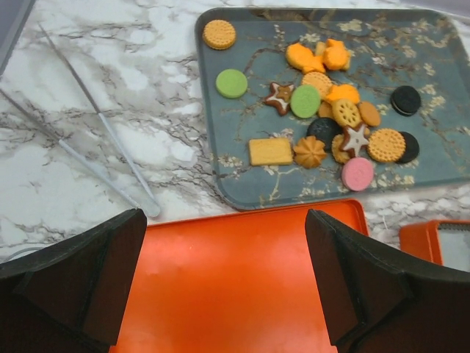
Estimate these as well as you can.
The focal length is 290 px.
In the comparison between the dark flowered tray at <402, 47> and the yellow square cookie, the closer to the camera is the yellow square cookie.
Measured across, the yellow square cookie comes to 1.4 in.
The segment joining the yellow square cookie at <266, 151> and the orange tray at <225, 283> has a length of 6.8 in.
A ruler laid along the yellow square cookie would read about 2.2 in.
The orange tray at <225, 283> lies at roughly 13.2 in from the camera.
